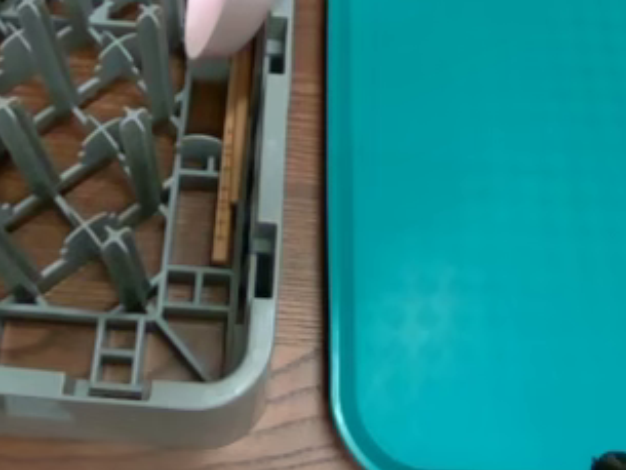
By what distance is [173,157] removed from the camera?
36.0cm

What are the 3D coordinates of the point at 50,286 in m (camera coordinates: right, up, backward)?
(-0.130, -0.025, -0.322)

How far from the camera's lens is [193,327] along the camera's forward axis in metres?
0.32

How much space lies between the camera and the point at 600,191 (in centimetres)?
38.9

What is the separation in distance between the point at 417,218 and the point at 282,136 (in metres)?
0.13

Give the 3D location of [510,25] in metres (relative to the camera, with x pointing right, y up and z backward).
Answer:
(0.122, 0.130, -0.424)

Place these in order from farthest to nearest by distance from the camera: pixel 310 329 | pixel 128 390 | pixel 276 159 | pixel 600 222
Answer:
pixel 600 222, pixel 310 329, pixel 276 159, pixel 128 390

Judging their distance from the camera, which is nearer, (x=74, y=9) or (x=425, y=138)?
(x=74, y=9)

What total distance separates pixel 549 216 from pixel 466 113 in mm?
75

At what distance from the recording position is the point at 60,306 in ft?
1.00

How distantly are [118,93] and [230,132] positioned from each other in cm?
8.1

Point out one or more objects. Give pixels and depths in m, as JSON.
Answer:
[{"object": "wooden chopstick", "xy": [232, 159], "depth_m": 0.333}]

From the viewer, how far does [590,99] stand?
0.41 m

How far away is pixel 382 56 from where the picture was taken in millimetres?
403

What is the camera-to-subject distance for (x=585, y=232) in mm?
378

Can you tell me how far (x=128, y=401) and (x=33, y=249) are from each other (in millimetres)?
150

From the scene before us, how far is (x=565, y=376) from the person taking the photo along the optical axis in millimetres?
346

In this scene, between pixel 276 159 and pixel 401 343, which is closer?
pixel 276 159
